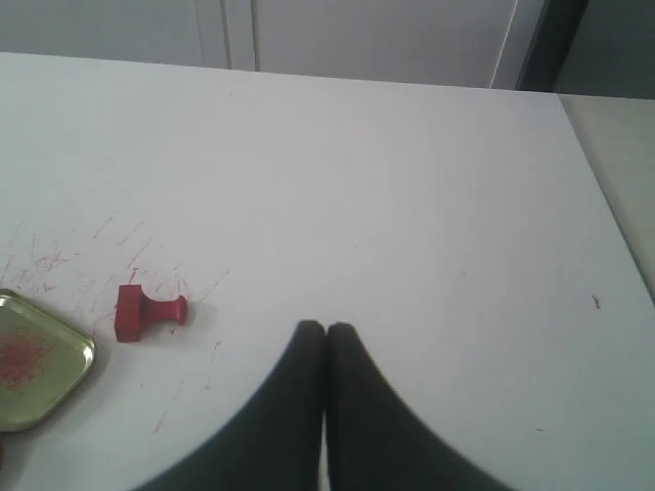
Query: Which is further into the scene, the point at (287, 48) or the point at (106, 250)?
Result: The point at (287, 48).
Query: Next, the distance between the point at (608, 365) and the point at (113, 138).
Result: 54.7 cm.
Query: How far away from the viewer does the point at (71, 246) sit?
Result: 47.2 cm.
Query: Range to the point at (76, 108)?
Result: 62.7 cm.
Query: what is distance of the point at (608, 365) to the camera
Result: 40.3 cm.
